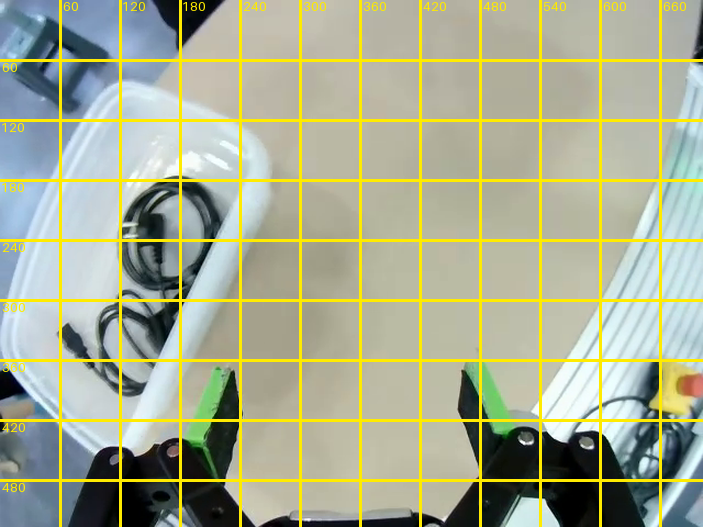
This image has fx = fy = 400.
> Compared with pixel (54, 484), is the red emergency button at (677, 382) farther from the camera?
no
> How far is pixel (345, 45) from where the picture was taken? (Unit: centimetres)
41.9 cm or so.
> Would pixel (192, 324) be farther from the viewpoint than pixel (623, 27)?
no
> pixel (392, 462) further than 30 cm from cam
yes
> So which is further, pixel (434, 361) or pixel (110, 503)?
I think pixel (434, 361).
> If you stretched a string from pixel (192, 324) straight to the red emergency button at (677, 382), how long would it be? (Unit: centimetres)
Just about 67.4 cm.
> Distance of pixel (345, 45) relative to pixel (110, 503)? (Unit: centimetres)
My estimate is 47.8 cm.
